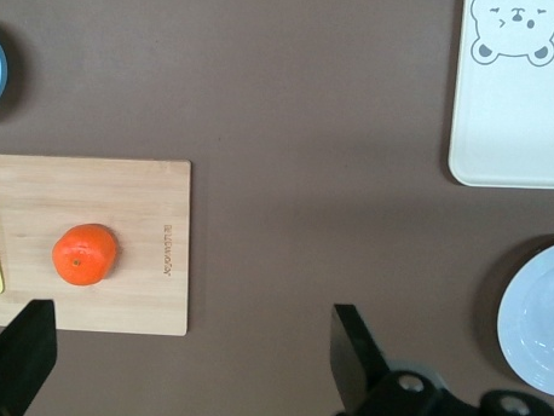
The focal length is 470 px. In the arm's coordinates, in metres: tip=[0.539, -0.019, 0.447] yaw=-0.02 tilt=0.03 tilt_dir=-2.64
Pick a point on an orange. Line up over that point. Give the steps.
Orange: at (84, 253)
Where the gripper would land: (226, 164)
Gap right in the picture ≈ -0.171 m
Gap up in the picture ≈ -0.096 m
Picture right, in the arm's axes = (cos(yaw), sin(yaw)) = (cos(-0.02), sin(-0.02)) = (1.000, -0.020)
Picture up, in the arm's axes = (-sin(yaw), cos(yaw)) = (0.020, 1.000)
Move = gap right × picture right + gap up × picture up = -0.171 × (1.000, -0.020) + (-0.096) × (0.020, 1.000) = (-0.173, -0.093) m
Goal = tip + move = (0.539, -0.019) + (-0.173, -0.093) = (0.366, -0.112) m
Length of the move = √((-0.173)² + (-0.093)²) = 0.196 m
Lined up already (within 0.02 m)? 0.196 ≥ 0.02, so no
